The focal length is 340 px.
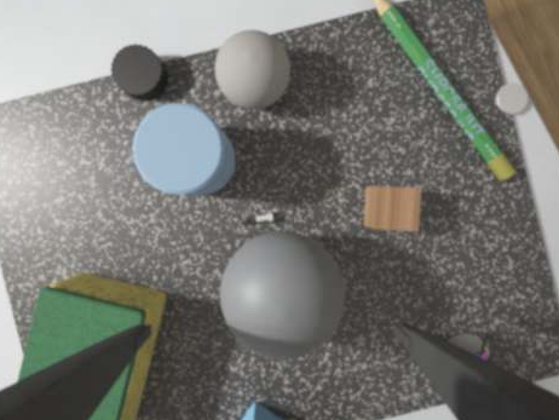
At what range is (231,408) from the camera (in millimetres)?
221

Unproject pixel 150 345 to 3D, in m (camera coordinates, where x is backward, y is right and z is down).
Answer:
(-0.207, -0.079, 0.083)

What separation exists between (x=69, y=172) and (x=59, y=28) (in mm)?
94

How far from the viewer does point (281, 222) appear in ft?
0.712

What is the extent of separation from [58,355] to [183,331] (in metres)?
0.068

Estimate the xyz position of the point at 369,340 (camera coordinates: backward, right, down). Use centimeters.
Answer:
(-22.1, 5.8, 8.4)

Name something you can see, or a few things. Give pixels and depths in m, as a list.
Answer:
- cylinder (183, 150): 0.162 m
- cap (139, 73): 0.198 m
- pencil (443, 87): 0.206 m
- cube (392, 208): 0.193 m
- sponge (87, 322): 0.177 m
- ball (282, 295): 0.152 m

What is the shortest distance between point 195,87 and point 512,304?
0.247 metres

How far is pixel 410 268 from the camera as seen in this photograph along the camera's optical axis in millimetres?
220

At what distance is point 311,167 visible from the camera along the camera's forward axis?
21.6 centimetres

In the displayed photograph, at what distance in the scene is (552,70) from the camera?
0.954 metres

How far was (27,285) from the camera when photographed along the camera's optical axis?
21.6 cm

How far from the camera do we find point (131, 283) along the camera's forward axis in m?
0.217

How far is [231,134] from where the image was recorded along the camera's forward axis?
0.703 ft

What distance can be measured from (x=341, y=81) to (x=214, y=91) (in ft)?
0.268
